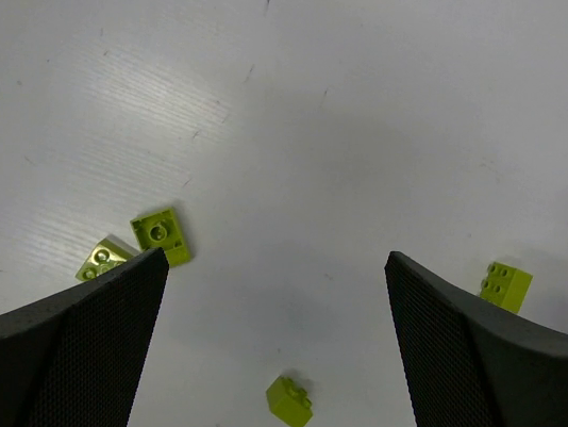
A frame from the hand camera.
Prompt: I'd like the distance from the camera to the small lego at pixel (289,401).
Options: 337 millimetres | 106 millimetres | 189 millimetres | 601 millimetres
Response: 337 millimetres

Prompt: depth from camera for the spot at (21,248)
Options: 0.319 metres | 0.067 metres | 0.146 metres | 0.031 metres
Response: 0.319 metres

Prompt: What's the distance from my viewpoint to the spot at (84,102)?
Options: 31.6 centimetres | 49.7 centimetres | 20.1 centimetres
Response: 31.6 centimetres

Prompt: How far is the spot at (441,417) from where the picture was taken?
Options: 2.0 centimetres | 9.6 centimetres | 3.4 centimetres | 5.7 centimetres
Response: 9.6 centimetres

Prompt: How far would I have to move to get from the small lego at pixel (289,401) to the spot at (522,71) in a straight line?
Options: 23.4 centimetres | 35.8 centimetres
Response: 35.8 centimetres

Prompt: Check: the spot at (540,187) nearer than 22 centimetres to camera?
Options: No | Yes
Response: No

